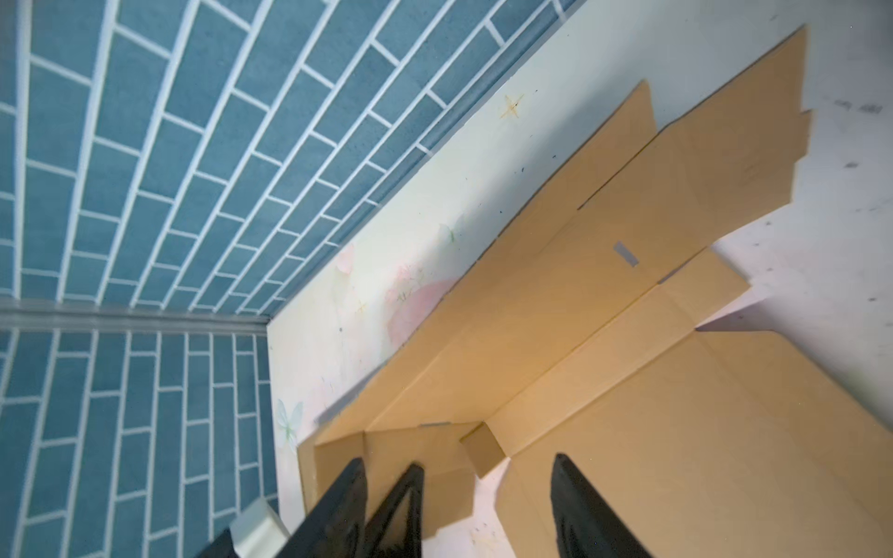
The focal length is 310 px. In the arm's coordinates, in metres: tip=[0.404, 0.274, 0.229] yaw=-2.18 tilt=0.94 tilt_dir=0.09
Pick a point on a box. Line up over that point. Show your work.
Box: at (723, 446)
Going straight down, the gripper lands at: (629, 401)
Gap right in the picture ≈ 0.055 m
Gap up in the picture ≈ -0.024 m
Picture right, in the arm's axes = (cos(yaw), sin(yaw)) = (cos(-2.18), sin(-2.18)) = (-0.572, -0.820)
Picture up, in the arm's axes = (-sin(yaw), cos(yaw)) = (0.820, -0.572)
Move = gap right × picture right + gap up × picture up = 0.055 × (-0.572, -0.820) + (-0.024) × (0.820, -0.572) = (-0.051, -0.031) m
New position = tip + move = (0.404, 0.274) + (-0.051, -0.031) = (0.353, 0.243) m
Distance to move = √((-0.051)² + (-0.031)²) = 0.060 m
Lined up before moving (within 0.02 m)? 0.060 ≥ 0.02, so no
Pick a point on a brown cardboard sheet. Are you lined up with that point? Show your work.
Brown cardboard sheet: at (628, 130)
Going straight down, the gripper lands at: (629, 401)
Gap right in the picture ≈ 0.048 m
Gap up in the picture ≈ 0.111 m
Picture right, in the arm's axes = (cos(yaw), sin(yaw)) = (cos(-2.18), sin(-2.18)) = (-0.572, -0.820)
Picture up, in the arm's axes = (-sin(yaw), cos(yaw)) = (0.820, -0.572)
Move = gap right × picture right + gap up × picture up = 0.048 × (-0.572, -0.820) + 0.111 × (0.820, -0.572) = (0.064, -0.103) m
New position = tip + move = (0.404, 0.274) + (0.064, -0.103) = (0.468, 0.171) m
Distance to move = √(0.064² + (-0.103)²) = 0.121 m
Lined up (within 0.02 m)? 0.121 ≥ 0.02, so no
